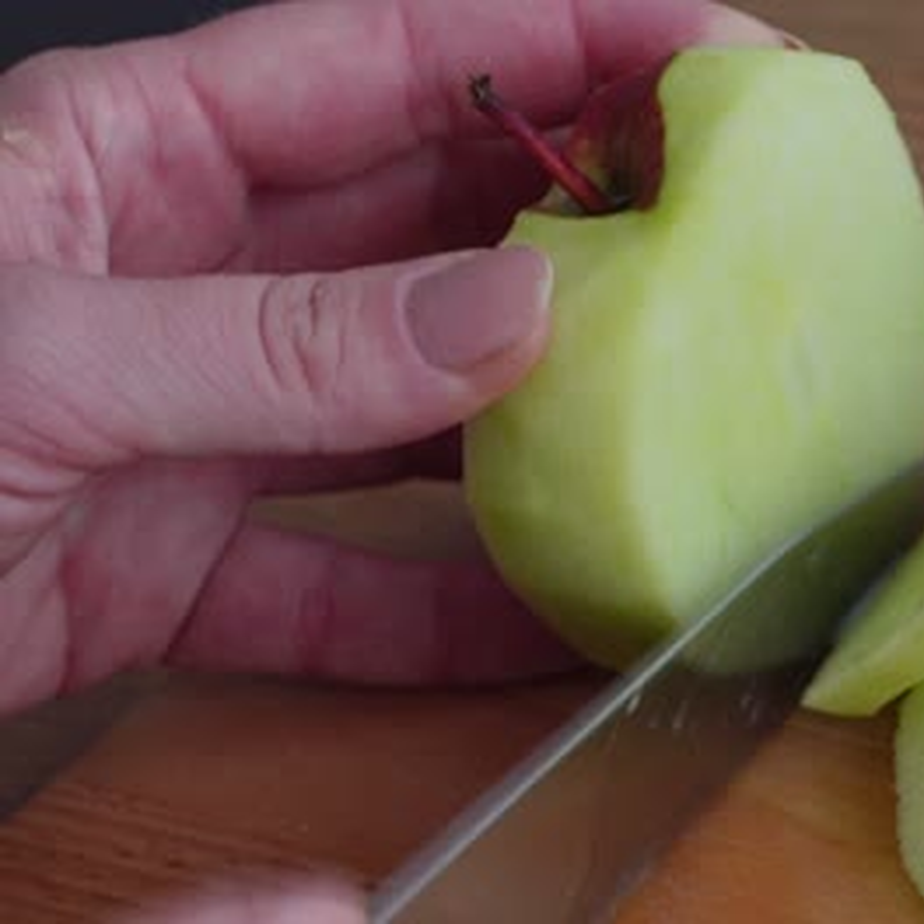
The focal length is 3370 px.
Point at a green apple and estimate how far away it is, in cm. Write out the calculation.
Position in the image: (712, 337)
Endpoints: (579, 645), (831, 57)
Apparent size = sqrt((831 - 579)^2 + (645 - 57)^2) = 640 px
Physical size ≈ 7.1 cm
Distance = focal length * physical size / apparent size = 3370 * 7.1 / 640 = 37.4 cm
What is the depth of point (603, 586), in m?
0.37
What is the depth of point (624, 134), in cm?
38.3
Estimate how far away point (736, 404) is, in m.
0.37
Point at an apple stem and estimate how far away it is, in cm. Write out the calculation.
Position in the image: (537, 148)
Endpoints: (470, 82), (610, 211)
Apparent size = sqrt((610 - 470)^2 + (211 - 82)^2) = 190 px
Physical size ≈ 2.2 cm
Distance = focal length * physical size / apparent size = 3370 * 2.2 / 190 = 39.0 cm
